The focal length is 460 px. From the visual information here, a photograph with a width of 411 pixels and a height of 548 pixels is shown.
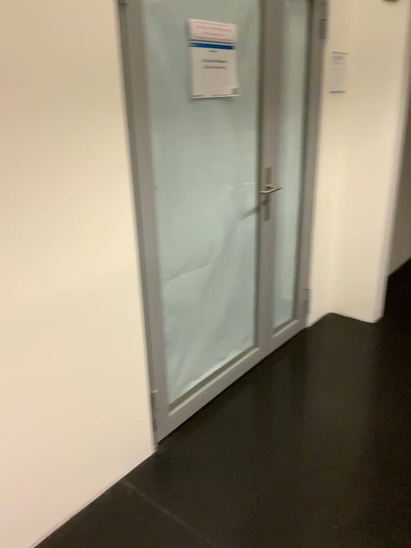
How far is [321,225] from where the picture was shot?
297 cm

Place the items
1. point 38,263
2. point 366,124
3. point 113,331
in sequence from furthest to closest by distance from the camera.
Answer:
point 366,124, point 113,331, point 38,263

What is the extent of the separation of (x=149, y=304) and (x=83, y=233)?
1.58 ft

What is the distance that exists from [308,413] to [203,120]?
150 centimetres

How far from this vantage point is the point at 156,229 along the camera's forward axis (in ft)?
6.13

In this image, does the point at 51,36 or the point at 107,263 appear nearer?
the point at 51,36

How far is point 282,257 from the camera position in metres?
2.83

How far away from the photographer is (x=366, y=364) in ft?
8.78

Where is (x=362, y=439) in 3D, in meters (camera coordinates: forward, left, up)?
(2.10, -0.72, -0.78)

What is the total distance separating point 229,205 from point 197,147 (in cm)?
34

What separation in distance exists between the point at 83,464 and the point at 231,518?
0.59 metres

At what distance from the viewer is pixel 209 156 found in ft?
6.77

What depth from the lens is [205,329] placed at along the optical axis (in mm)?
2332

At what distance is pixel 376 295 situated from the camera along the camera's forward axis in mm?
3186

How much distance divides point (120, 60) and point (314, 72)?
1.38 m

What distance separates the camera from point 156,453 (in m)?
2.03

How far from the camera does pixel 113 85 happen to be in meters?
1.50

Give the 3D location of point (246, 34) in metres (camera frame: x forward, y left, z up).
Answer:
(1.98, -0.18, 1.01)

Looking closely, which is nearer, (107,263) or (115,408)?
(107,263)

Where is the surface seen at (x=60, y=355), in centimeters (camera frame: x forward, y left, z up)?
(155, 49, -30)

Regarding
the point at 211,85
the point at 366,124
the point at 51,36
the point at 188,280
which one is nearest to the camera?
the point at 51,36

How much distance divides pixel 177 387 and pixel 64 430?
70 centimetres

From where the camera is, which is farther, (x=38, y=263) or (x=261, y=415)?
(x=261, y=415)
